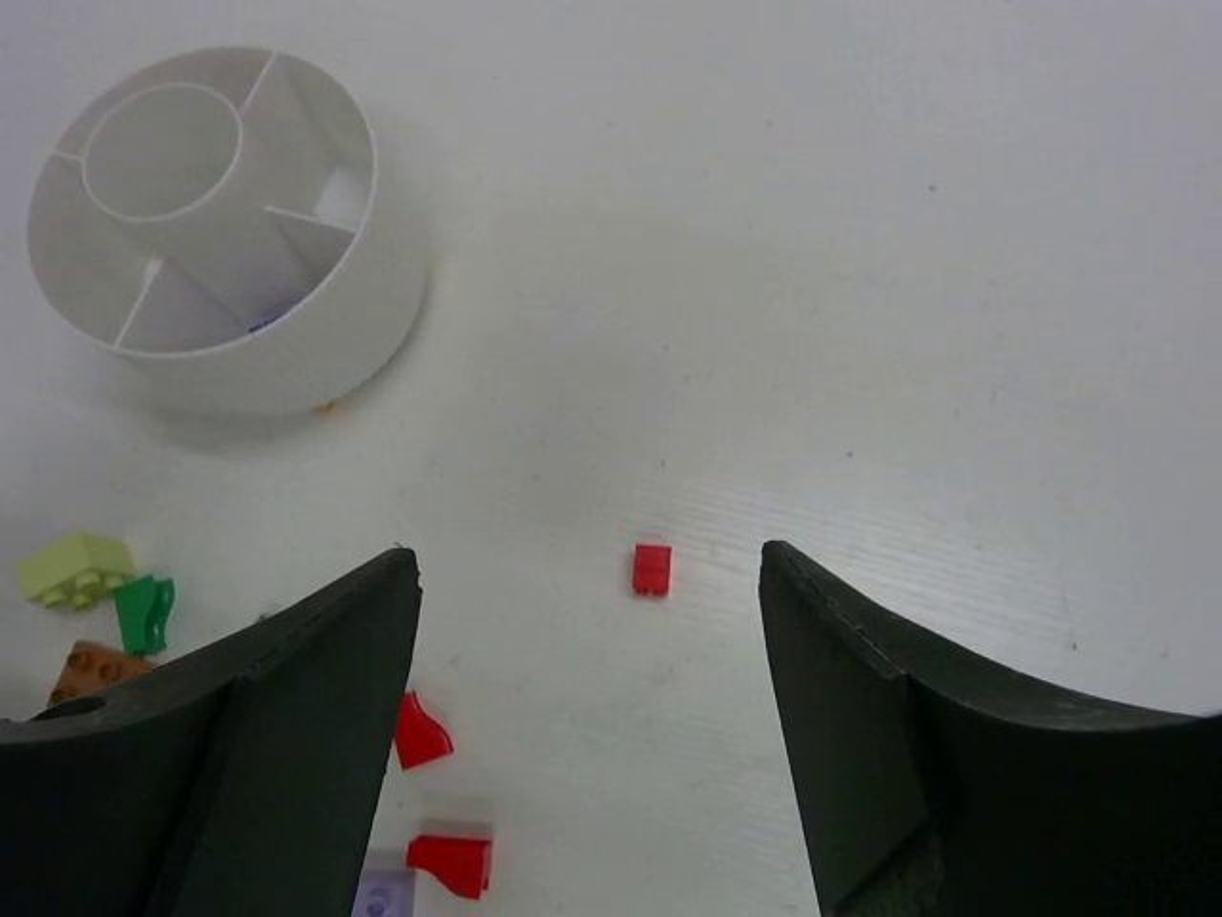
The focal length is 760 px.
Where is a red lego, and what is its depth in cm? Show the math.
Position in the image: (652, 562)
Edge pixels: (650, 594), (653, 545)
Size in pixels = √((653 - 650)² + (594 - 545)²) = 49 px
Physical size ≈ 2.1 cm
Distance = focal length · physical size / size in pixels = 760 · 2.1 / 49 = 32.6 cm
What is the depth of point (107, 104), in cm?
32.3
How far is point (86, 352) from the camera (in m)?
0.394
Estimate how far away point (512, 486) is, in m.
0.358
